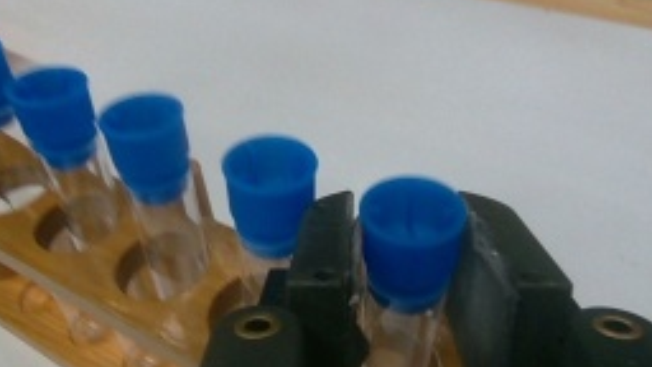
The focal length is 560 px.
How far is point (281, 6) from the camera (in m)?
0.419
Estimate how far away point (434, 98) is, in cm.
32.4
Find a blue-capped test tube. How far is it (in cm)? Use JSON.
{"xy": [141, 123], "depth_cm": 11.2}
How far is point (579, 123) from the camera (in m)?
0.299
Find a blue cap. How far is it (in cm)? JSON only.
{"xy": [268, 166], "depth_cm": 8.6}
